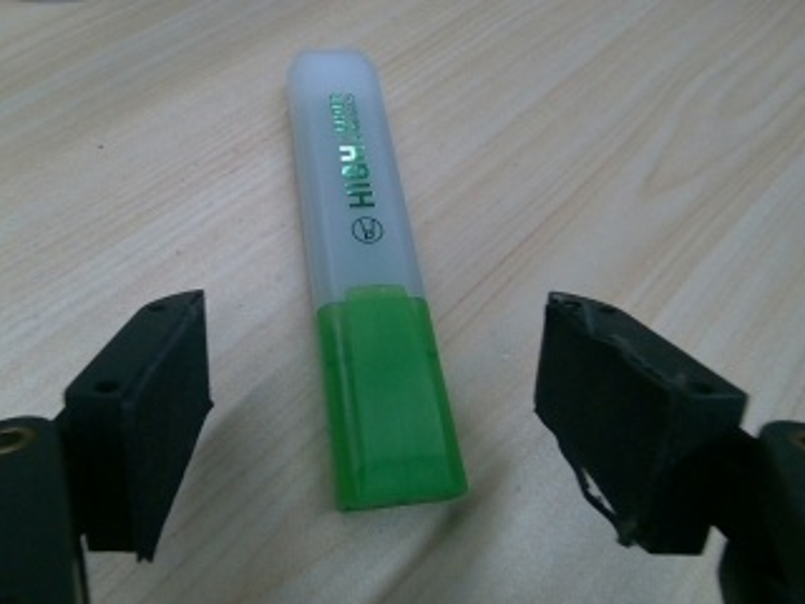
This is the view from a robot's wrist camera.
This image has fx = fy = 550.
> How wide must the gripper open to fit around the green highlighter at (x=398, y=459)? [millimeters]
about 23mm
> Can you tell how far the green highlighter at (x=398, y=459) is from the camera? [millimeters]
about 101mm
